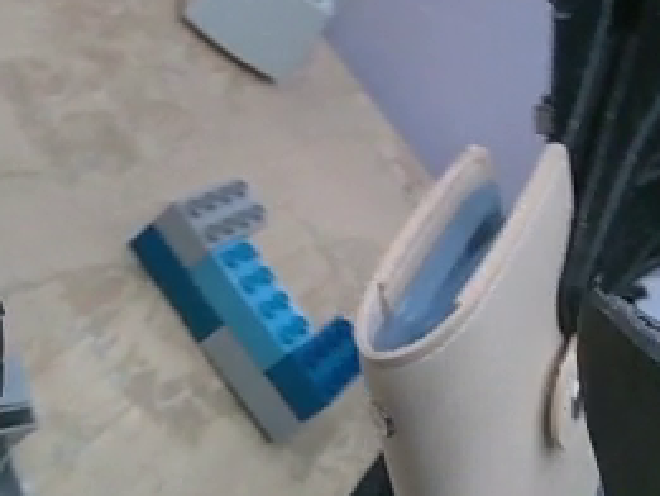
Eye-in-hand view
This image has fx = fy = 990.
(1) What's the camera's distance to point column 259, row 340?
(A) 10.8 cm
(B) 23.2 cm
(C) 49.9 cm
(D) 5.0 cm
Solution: C
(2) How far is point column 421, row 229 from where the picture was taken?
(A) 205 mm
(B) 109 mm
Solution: A
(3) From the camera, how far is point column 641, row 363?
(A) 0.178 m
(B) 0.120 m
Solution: B
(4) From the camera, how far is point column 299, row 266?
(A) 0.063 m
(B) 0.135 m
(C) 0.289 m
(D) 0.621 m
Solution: D
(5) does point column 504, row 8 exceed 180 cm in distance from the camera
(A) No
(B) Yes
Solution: A
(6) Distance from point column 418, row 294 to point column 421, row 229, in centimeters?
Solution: 1.7 cm
